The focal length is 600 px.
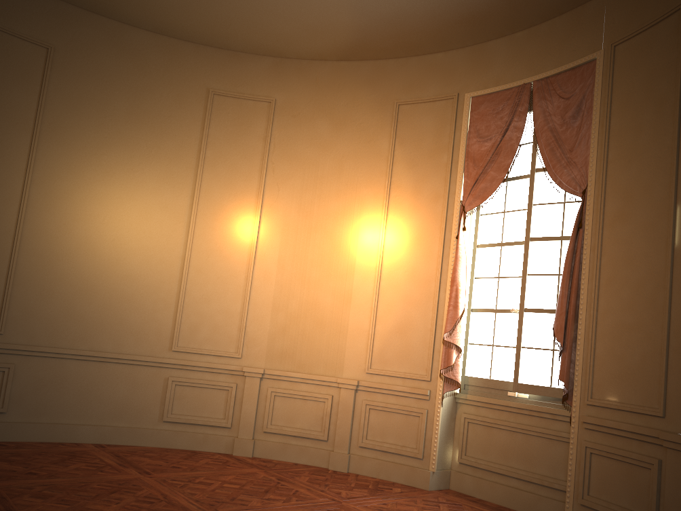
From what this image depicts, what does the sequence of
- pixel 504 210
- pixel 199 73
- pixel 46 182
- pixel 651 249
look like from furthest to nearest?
1. pixel 199 73
2. pixel 46 182
3. pixel 504 210
4. pixel 651 249

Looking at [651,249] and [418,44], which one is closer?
[651,249]

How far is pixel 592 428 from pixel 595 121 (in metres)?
2.37

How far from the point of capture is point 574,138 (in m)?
4.90

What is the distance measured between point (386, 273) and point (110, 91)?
337 centimetres

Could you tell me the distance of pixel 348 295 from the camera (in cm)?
612

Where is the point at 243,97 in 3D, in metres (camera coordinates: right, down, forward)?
(-1.05, -1.71, 6.66)

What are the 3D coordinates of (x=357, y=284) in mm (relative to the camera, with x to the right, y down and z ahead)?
(177, 291, 6108)

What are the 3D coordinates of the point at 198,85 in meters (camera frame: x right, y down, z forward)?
(-1.52, -1.82, 6.64)

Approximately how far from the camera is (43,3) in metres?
6.09

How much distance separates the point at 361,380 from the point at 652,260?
296 cm

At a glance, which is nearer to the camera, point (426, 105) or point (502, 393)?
point (502, 393)

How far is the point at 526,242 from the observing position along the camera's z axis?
519 centimetres

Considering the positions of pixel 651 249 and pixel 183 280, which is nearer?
pixel 651 249

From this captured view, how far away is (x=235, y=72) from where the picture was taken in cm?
671

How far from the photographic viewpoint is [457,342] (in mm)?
5379

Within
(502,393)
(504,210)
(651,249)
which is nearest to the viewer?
(651,249)

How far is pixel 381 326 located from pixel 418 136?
1.95 m

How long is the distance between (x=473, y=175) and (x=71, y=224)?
393 centimetres

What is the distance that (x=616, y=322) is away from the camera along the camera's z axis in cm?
419

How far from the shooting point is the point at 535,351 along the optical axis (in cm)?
496

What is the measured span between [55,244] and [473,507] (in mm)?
4571

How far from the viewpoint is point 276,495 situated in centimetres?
461
